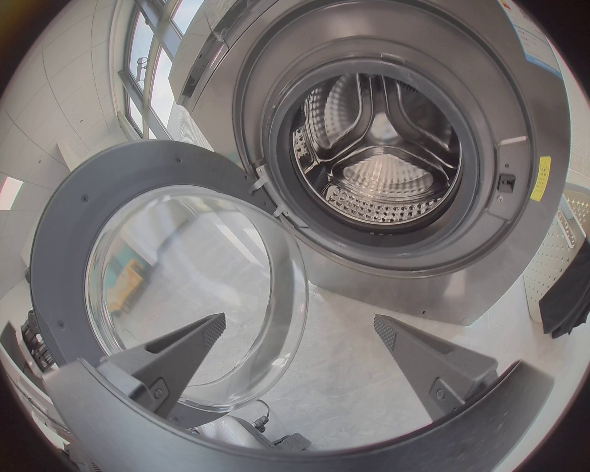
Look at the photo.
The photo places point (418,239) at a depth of 23.1 cm.
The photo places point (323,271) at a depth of 47.9 cm.
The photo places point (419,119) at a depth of 27.0 cm.
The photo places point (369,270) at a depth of 34.3 cm.
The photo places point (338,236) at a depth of 34.1 cm.
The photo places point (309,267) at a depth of 51.1 cm.
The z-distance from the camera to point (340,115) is 39.1 cm.
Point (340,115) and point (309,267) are 47.9 cm apart.
